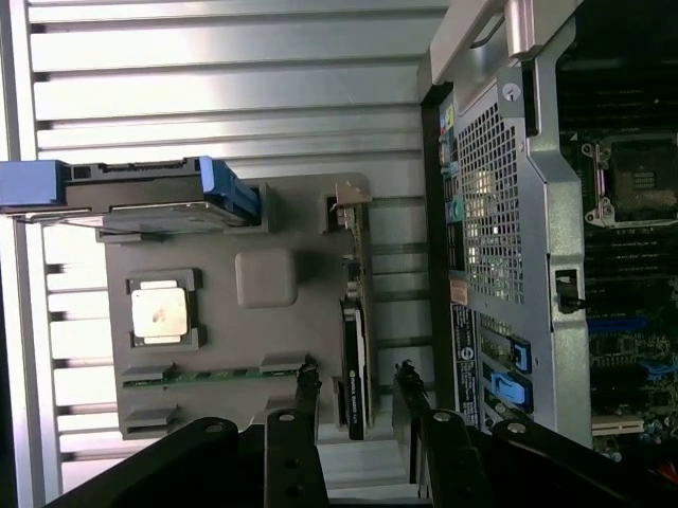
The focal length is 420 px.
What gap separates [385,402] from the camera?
0.356 meters

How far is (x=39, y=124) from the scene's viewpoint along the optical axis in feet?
1.133

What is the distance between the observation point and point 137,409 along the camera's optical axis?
1.113 feet

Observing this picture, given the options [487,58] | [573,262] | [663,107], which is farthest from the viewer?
[663,107]

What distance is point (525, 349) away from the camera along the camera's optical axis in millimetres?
207

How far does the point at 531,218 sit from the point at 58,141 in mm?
366

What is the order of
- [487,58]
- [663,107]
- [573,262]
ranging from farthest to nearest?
[663,107] → [487,58] → [573,262]

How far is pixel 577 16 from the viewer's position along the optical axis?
0.797 ft

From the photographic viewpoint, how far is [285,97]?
34.8 cm

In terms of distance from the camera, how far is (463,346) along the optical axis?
338 millimetres

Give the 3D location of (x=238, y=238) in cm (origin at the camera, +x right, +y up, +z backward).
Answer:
(-8.1, 1.6, -34.2)

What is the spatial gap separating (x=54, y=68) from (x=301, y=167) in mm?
222

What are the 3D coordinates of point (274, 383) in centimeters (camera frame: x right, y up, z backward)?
(-5.2, -10.3, -34.3)

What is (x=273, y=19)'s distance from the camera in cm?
34.5

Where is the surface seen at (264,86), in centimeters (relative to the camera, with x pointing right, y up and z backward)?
(-6.2, 14.4, -34.7)

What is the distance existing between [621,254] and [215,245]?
13.06 inches

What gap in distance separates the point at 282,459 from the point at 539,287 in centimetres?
15.4

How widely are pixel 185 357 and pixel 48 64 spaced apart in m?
0.270

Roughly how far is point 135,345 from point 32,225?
0.136m

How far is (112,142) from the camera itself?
346 millimetres

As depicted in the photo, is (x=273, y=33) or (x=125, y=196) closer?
(x=125, y=196)

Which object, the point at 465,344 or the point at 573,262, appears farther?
the point at 465,344

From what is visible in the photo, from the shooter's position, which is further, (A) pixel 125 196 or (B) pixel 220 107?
(B) pixel 220 107
